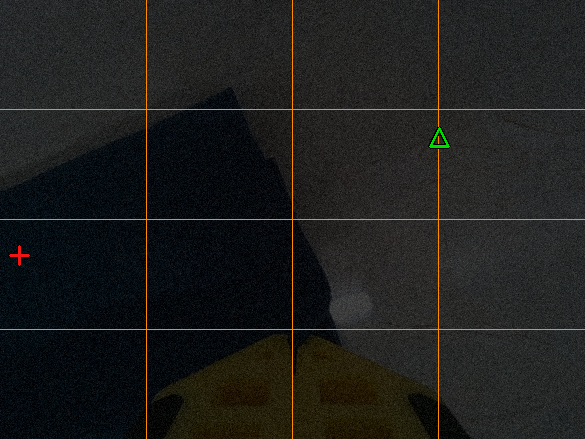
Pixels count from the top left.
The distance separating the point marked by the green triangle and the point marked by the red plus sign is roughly 5.8 inches.
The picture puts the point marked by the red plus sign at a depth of 4.6 inches.
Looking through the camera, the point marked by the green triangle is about 4.9 inches away.
